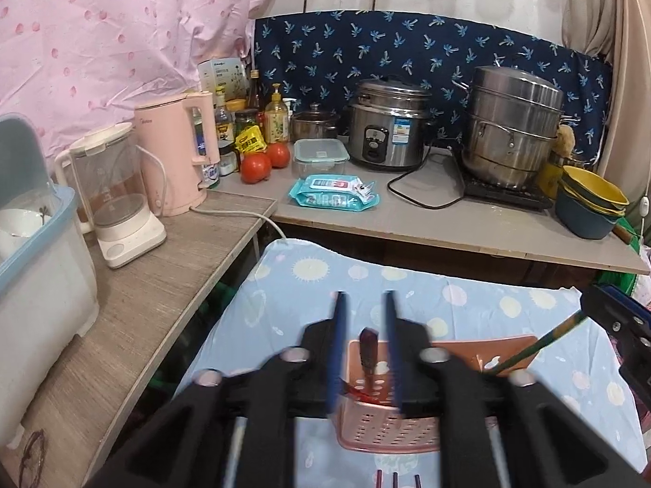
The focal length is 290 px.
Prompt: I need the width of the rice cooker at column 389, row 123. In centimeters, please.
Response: 22.9 centimeters.

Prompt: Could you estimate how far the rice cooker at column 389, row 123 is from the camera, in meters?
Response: 0.773 meters.

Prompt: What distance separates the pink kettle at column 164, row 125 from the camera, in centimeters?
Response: 43.6 centimeters.

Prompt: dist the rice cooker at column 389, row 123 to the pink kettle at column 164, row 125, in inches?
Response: 22.5 inches.

